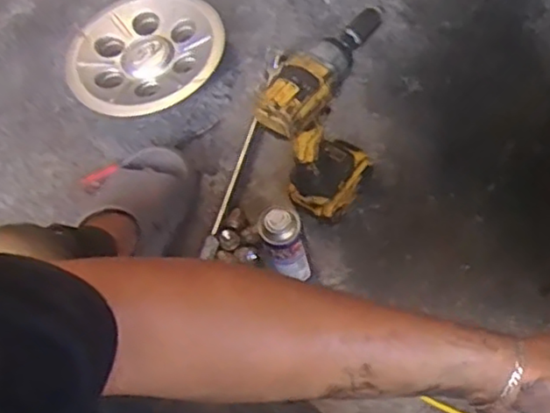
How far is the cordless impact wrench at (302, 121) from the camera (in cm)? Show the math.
Opposite edges: (354, 17), (341, 215)
Actual size across the line of sight ≈ 25.7 cm
Size in pixels = √((354 − 341)² + (215 − 17)²) = 198 px
Focal length ≈ 630 px
Depth = focal length × actual size / size in pixels = 630 × 25.7 / 198 = 81.8 cm
